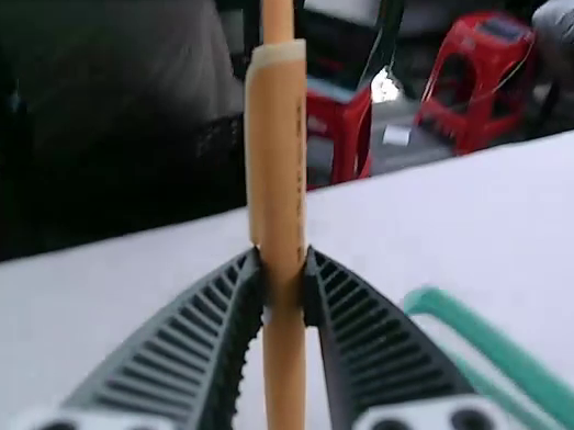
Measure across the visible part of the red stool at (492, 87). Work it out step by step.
Physical size ≈ 38.0 cm
Endpoints: (434, 67), (525, 99)
Size in the image = √((525 − 434)² + (99 − 67)²) = 96 px
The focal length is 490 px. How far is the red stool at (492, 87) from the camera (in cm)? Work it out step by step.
Depth = focal length × physical size ÷ size in the image = 490 × 38.0 ÷ 96 = 194.0 cm
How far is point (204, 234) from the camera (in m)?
0.552
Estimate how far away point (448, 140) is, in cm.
206.6
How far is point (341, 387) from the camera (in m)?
0.088
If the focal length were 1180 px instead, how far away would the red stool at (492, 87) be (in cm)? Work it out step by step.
Depth = focal length × physical size ÷ size in the image = 1180 × 38.0 ÷ 96 = 467.1 cm
